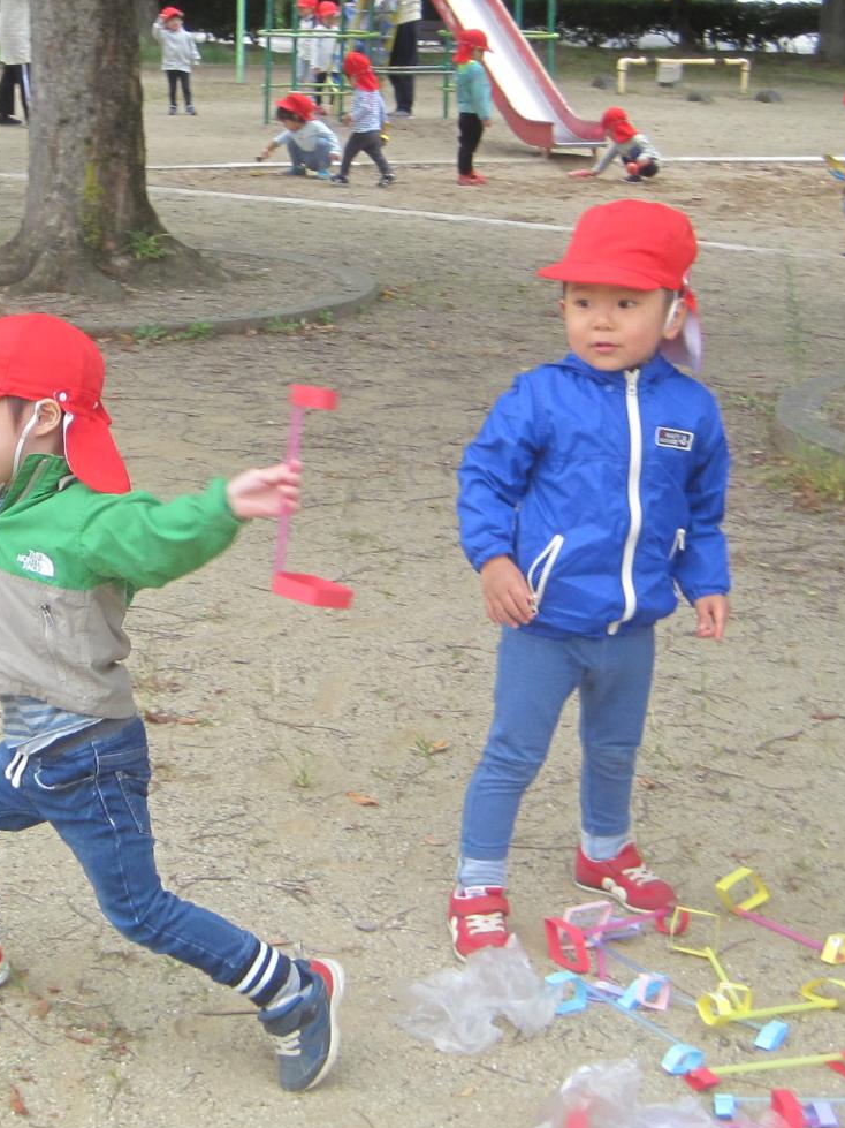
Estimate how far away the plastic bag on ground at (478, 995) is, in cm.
386.5
